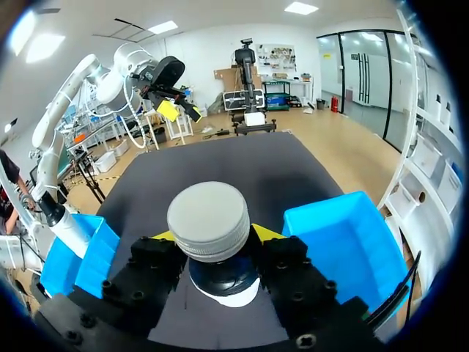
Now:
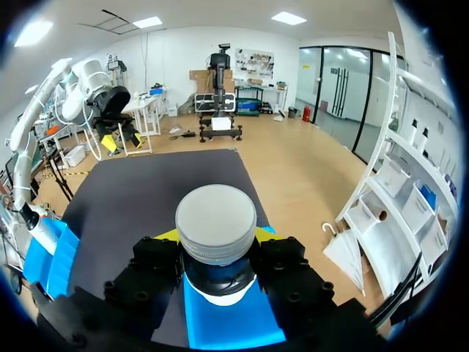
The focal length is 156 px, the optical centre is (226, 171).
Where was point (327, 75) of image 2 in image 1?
[349, 61]
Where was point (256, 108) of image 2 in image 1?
[285, 103]
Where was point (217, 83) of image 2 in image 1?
[246, 79]
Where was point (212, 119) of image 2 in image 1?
[245, 115]
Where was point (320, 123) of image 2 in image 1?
[349, 112]
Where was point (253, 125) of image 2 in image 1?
[285, 119]
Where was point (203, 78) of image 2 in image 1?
[228, 76]
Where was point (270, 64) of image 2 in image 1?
[291, 57]
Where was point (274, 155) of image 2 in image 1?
[311, 146]
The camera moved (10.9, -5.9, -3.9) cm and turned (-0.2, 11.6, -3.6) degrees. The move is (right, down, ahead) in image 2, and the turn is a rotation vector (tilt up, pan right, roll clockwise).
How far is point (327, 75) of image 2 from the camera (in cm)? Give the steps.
Same point in image 1: (349, 61)
Lens distortion: too large to triangulate
Estimated depth ≈ 262.5 cm
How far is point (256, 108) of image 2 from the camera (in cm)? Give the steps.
Same point in image 1: (285, 103)
Lens distortion: too large to triangulate
Estimated depth ≈ 379.5 cm
